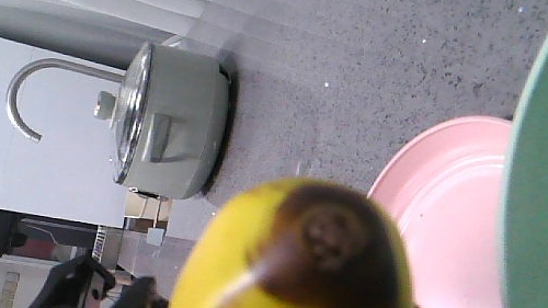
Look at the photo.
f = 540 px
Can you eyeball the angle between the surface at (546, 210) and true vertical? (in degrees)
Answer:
21 degrees
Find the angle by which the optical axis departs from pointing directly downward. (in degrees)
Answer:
69 degrees
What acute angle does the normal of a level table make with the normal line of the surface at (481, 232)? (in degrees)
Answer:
2 degrees
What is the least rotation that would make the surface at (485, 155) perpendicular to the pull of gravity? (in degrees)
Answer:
29 degrees
